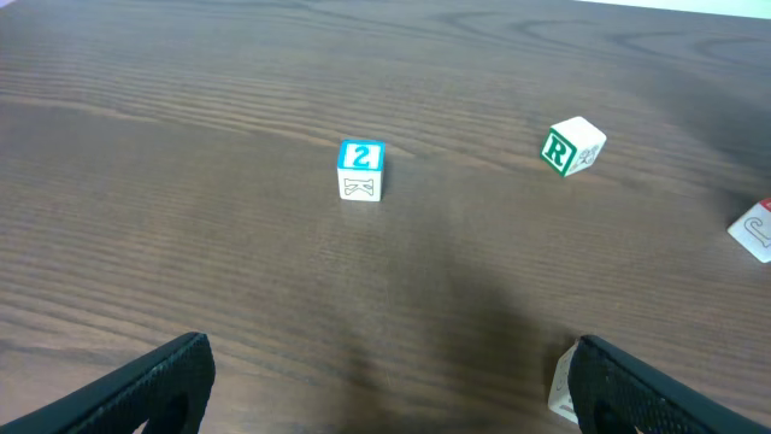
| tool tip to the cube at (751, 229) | 11.8 inches |
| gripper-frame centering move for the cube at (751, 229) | 9.7 inches to the right / 2.0 inches down |
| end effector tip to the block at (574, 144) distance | 9.7 inches |
